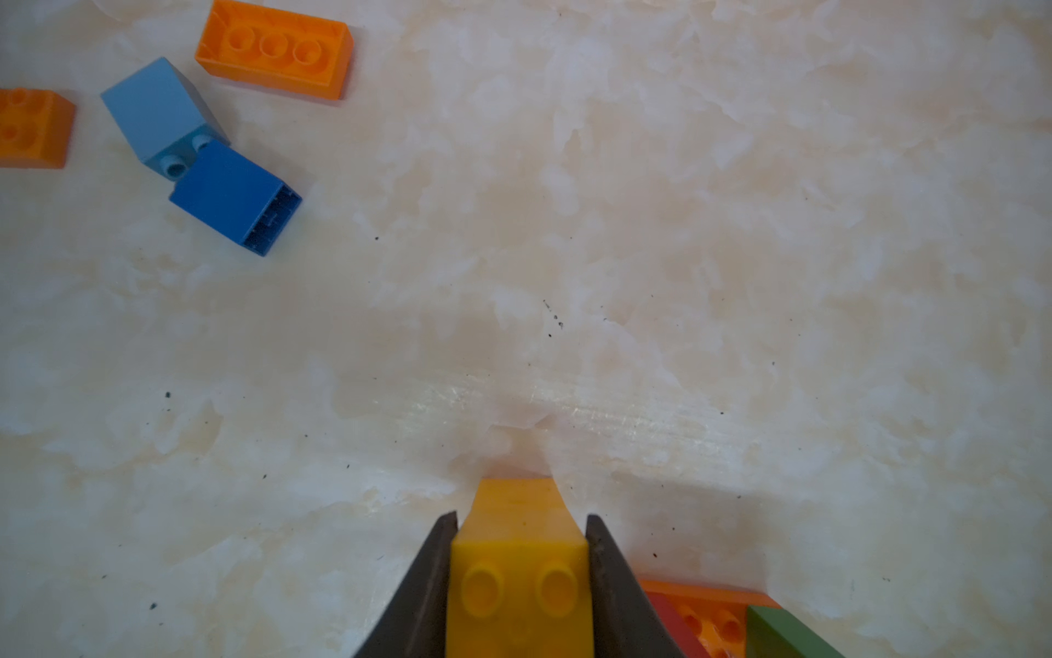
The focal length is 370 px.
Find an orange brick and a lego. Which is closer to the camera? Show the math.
Orange brick: at (710, 608), depth ≈ 14.3 cm
Lego: at (275, 49), depth ≈ 17.8 cm
Comparison: 14.3 < 17.8
Closer to the camera: orange brick
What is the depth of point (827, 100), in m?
0.188
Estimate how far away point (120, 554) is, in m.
0.151
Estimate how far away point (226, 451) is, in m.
0.157
